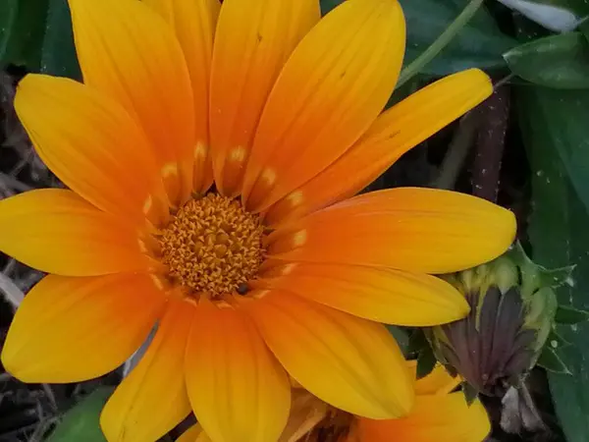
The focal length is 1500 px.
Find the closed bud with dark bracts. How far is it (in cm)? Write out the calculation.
Position in the image: (500, 322)
Opposite edges: (466, 381), (533, 263)
Size in pixels = sqrt((533 - 466)**2 + (381 - 263)**2) = 136 px
Real size ~ 1.9 cm
Distance = focal length * real size / size in pixels = 1500 * 1.9 / 136 = 21.0 cm
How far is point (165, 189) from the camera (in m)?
0.23
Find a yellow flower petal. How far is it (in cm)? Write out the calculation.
Position in the image: (400, 231)
Opposite edges: (270, 237), (513, 227)
Size in pixels = sqrt((513 - 270)**2 + (237 - 227)**2) = 243 px
Real size ~ 3.6 cm
Distance = focal length * real size / size in pixels = 1500 * 3.6 / 243 = 22.2 cm
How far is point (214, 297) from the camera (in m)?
0.24
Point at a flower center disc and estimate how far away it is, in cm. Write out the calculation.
Position in the image: (213, 246)
Opposite edges: (162, 258), (262, 233)
Size in pixels = sqrt((262 - 162)**2 + (258 - 233)**2) = 103 px
Real size ~ 1.7 cm
Distance = focal length * real size / size in pixels = 1500 * 1.7 / 103 = 24.8 cm
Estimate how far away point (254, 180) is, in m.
0.24
